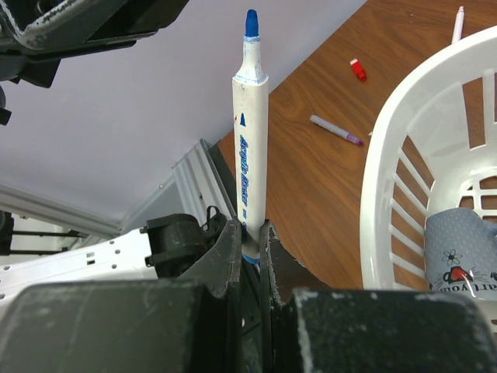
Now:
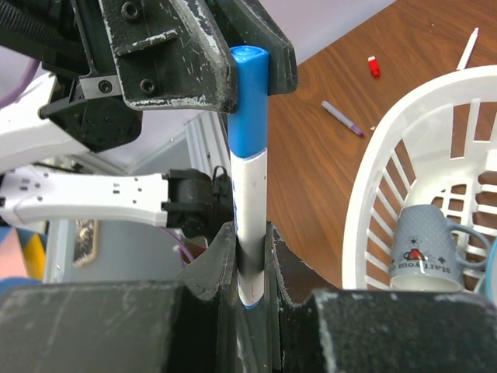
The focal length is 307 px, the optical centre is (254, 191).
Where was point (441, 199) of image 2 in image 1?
[470, 198]
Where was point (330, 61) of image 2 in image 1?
[311, 74]
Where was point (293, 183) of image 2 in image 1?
[295, 209]
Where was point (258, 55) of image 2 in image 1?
moved
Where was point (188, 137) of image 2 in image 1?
[177, 180]
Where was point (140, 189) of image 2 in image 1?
[118, 252]
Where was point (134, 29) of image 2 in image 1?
out of view
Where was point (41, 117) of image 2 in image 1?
out of view
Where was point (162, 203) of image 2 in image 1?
[146, 258]
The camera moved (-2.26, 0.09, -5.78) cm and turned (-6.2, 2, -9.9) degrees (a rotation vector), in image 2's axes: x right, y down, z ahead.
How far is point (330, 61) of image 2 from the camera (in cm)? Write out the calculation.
In image 1: (311, 74)
Lens distortion: small
Without the rotation = (311, 74) rotated by (6.2, -2, 9.9) degrees = (325, 47)
Disparity in y = 47 − 61 = -14 px
Pixels from centre = 47 − 191 = -144 px
Depth = (focal length × move down − pixels from centre × move ahead) ÷ disparity = (307 × 0.09 − (-144) × (-5.78)) ÷ (-14) = (27.63 − 832.32) ÷ (-14) = -804.69 ÷ (-14) = 57.5 cm
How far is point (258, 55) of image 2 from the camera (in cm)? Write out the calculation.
In image 1: it moved, so can't triangulate
Depth by eye ≈ 7.8 cm
